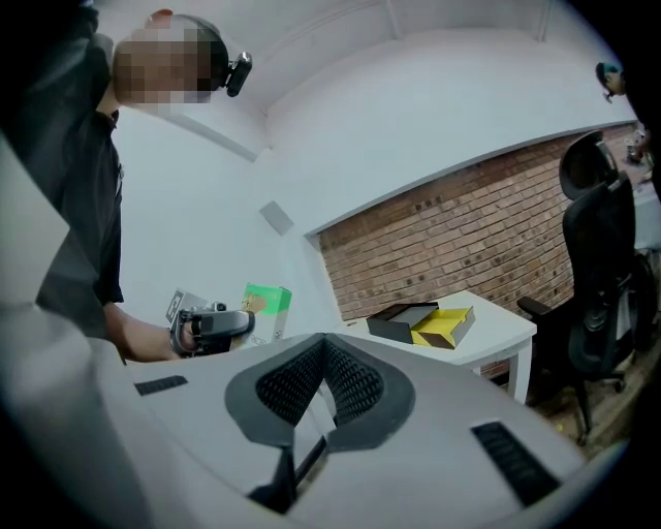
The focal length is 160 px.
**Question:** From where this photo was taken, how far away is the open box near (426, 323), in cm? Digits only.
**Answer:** 55.1

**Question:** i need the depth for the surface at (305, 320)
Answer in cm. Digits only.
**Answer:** 93.6

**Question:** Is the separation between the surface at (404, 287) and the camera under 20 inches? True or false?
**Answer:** false

